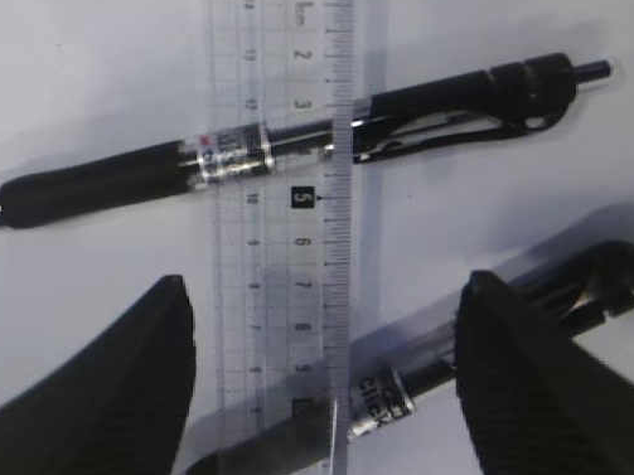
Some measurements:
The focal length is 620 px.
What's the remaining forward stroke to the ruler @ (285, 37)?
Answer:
3.5 cm
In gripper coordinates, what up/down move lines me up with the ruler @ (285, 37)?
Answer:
4.2 cm up
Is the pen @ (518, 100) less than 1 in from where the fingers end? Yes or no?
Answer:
no
